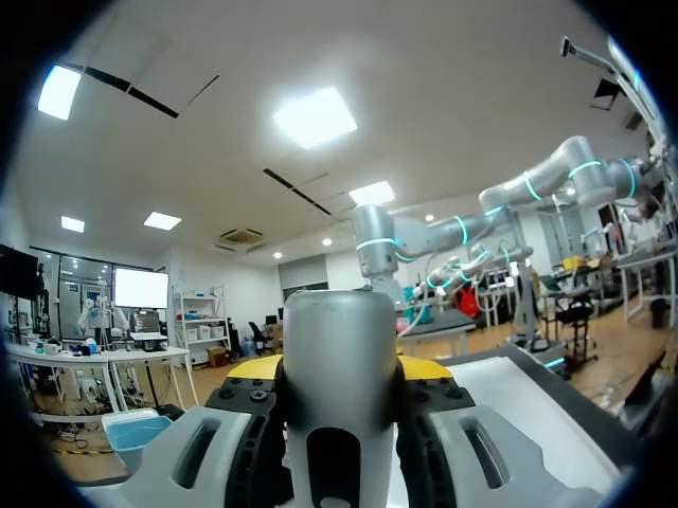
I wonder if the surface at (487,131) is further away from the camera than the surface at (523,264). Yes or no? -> Yes
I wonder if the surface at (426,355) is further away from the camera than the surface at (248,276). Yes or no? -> No
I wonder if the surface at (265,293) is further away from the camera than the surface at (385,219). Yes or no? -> Yes
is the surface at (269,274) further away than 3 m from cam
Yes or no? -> Yes
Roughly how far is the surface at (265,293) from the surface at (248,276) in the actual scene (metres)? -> Somewhere around 0.71 m.
